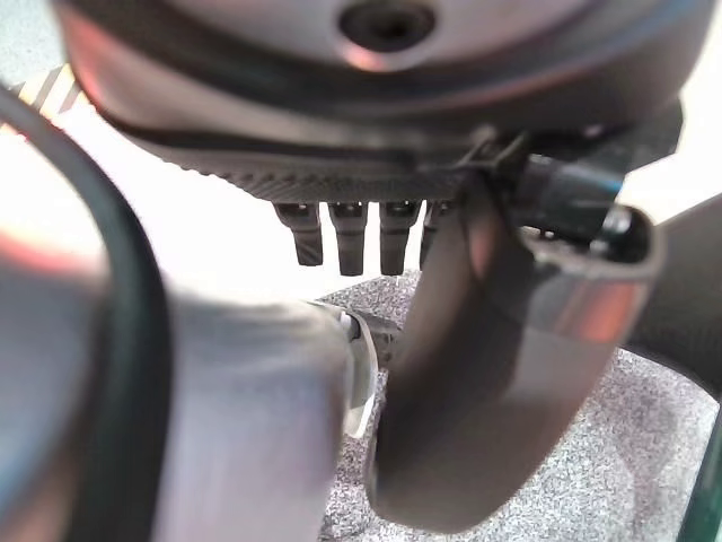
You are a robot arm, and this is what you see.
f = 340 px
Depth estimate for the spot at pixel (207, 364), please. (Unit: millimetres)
96 millimetres
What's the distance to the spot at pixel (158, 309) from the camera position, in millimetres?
93 millimetres
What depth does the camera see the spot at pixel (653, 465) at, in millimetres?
493 millimetres
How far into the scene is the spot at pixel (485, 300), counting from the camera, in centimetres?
6.5 centimetres
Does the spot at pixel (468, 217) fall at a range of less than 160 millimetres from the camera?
yep
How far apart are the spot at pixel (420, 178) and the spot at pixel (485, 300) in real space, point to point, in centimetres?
3.0 centimetres
